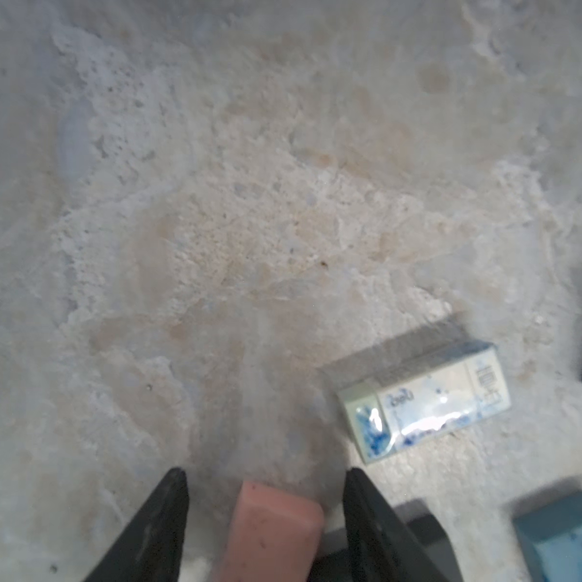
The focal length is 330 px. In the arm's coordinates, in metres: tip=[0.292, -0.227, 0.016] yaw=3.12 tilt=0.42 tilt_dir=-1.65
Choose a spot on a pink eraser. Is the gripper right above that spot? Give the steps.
Pink eraser: at (275, 530)
Spot straight below the gripper: (268, 480)
Error right in the picture ≈ 0.002 m
Error up in the picture ≈ -0.010 m
Picture right, in the arm's axes = (cos(yaw), sin(yaw)) = (cos(3.12), sin(3.12)) = (-1.000, 0.022)
Picture up, in the arm's axes = (-sin(yaw), cos(yaw)) = (-0.022, -1.000)
Move = error right * picture right + error up * picture up = 0.002 * (-1.000, 0.022) + (-0.010) * (-0.022, -1.000) = (-0.002, 0.010) m
New position = tip + move = (0.292, -0.227) + (-0.002, 0.010) = (0.290, -0.217) m
Length of the move = sqrt((-0.002)^2 + 0.010^2) = 0.010 m
Lined up (within 0.02 m)? 0.010 < 0.02, so yes
